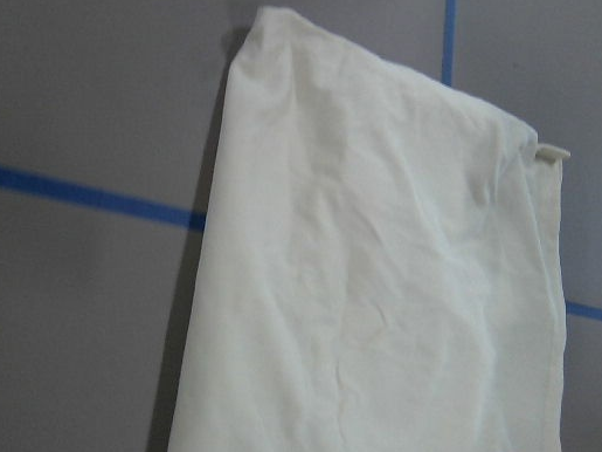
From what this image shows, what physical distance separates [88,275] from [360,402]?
16.0 centimetres

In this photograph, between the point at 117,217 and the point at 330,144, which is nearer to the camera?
the point at 117,217

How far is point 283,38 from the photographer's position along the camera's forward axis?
0.981ft

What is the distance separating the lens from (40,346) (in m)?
0.229

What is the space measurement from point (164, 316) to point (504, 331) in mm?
238

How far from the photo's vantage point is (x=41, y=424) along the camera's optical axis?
0.225 meters

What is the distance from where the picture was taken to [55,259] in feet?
0.779

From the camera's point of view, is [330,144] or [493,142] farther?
[493,142]

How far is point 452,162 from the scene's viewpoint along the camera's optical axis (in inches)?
13.83

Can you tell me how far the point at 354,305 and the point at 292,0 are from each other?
184 millimetres

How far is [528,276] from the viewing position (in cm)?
40.7

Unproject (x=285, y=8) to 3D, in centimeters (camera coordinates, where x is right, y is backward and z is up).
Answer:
(-0.9, -30.5, 12.0)

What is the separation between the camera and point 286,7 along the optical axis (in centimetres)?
32.7

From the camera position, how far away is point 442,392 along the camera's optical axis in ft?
1.101

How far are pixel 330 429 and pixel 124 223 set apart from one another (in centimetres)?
14.6

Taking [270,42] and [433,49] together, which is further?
[433,49]

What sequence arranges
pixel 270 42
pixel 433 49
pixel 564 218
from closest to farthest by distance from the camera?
1. pixel 270 42
2. pixel 433 49
3. pixel 564 218

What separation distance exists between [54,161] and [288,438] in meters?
0.171

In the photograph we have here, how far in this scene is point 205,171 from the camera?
0.927ft

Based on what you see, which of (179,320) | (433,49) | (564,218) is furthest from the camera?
(564,218)

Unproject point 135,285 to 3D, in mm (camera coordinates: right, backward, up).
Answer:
(-78, -254, -28)

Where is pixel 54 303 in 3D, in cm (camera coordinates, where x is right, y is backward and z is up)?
(-10.8, -23.4, -3.4)

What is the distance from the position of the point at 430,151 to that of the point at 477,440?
0.614 ft
